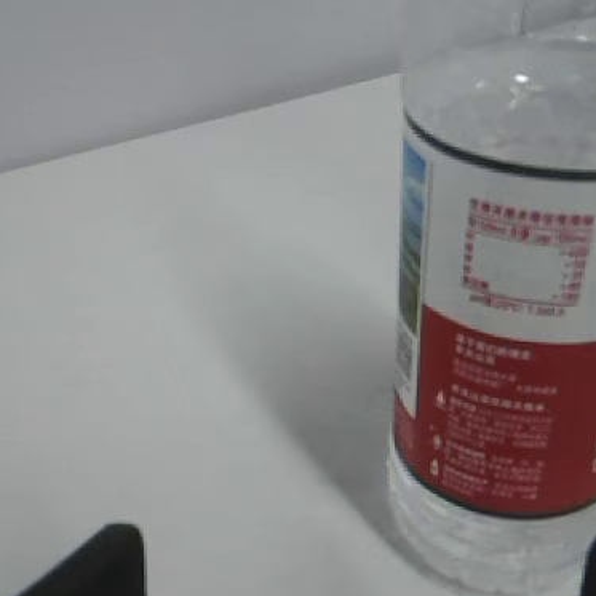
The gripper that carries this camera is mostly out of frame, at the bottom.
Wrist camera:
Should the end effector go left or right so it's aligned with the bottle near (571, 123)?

Right, I think.

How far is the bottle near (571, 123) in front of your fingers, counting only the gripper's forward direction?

I'd say 3.0 cm.

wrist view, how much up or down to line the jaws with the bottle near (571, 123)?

6.6 cm up relative to the gripper axis.

